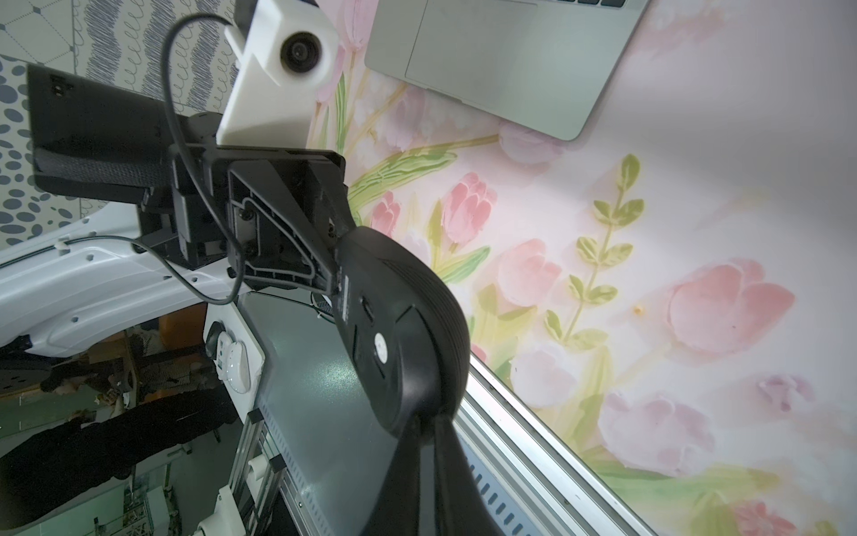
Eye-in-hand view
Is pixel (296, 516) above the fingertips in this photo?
No.
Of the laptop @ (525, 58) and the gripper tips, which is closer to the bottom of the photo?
The gripper tips.
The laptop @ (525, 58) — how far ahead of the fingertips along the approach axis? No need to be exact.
27 cm.
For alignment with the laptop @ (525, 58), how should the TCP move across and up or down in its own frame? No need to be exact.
Right 9 cm; up 12 cm.
